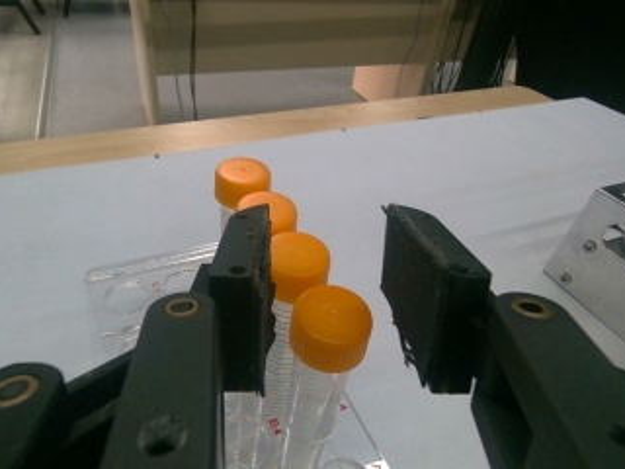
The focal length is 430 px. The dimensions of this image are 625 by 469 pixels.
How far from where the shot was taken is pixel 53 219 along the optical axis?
0.981ft

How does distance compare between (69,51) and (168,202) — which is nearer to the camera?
(168,202)

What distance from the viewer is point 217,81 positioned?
228.1 cm

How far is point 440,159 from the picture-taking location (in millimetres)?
437

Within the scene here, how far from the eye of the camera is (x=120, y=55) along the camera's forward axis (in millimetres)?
2527

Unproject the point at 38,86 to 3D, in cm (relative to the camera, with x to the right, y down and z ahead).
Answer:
(-141.0, -75.9, 207.6)

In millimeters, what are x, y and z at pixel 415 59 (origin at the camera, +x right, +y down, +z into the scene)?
(410, -704, 1733)

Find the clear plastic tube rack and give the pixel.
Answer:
[127, 294]

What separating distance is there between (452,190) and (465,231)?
0.192 ft

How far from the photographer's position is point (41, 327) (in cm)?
23.0

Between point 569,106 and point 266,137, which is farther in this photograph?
point 569,106

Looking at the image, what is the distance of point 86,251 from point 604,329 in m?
0.345

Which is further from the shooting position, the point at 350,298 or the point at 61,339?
the point at 61,339

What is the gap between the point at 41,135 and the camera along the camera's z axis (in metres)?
1.695

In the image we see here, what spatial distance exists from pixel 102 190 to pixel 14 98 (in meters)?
2.140

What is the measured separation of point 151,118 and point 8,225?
147.3 cm

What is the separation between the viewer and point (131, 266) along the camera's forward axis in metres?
0.176

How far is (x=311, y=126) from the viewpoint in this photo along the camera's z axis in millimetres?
504
